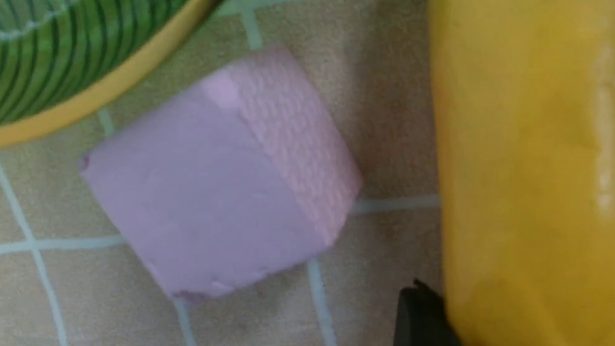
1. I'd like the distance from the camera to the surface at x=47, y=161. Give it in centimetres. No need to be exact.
15 centimetres.
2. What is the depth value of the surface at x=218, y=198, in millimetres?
95 millimetres.
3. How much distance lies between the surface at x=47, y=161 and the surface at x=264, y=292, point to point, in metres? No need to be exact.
0.07 metres.
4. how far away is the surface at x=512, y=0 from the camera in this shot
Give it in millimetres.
74 millimetres.
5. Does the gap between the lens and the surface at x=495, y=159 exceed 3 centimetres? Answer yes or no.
Yes.
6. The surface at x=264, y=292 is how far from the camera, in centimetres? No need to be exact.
14 centimetres.
